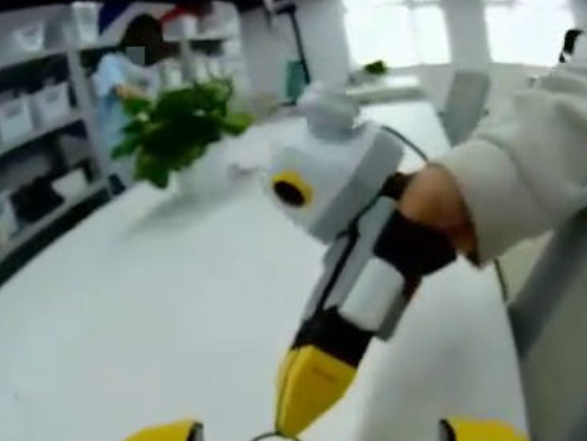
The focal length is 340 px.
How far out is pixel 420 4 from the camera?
156.01 inches

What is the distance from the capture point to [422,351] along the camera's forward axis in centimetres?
27.0

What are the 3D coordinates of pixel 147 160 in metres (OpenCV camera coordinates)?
(-0.347, -0.150, 0.755)

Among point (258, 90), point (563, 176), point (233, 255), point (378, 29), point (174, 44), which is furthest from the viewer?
point (258, 90)

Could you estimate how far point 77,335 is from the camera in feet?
1.375

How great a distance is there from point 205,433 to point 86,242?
787 mm

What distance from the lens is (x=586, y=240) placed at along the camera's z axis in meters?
0.212

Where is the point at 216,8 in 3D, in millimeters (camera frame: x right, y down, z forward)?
(-1040, -2818, 3823)

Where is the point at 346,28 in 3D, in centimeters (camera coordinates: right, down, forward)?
(72.6, -287.2, 445.9)

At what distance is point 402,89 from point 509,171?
3.308 metres

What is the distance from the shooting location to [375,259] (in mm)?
158

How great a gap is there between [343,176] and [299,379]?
0.106 metres

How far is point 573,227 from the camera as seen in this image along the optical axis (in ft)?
0.741

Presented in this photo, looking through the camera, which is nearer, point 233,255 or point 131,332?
point 131,332

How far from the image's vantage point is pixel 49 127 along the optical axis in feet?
5.620

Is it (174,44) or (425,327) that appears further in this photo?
(174,44)

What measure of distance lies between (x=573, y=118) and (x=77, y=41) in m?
2.816

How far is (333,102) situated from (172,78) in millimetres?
3530

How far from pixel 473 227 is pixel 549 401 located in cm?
18.2

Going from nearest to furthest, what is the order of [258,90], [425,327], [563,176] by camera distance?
[563,176]
[425,327]
[258,90]

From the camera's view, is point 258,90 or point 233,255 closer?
point 233,255

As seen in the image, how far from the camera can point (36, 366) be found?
36.8 centimetres

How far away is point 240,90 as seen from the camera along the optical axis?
13.964 feet
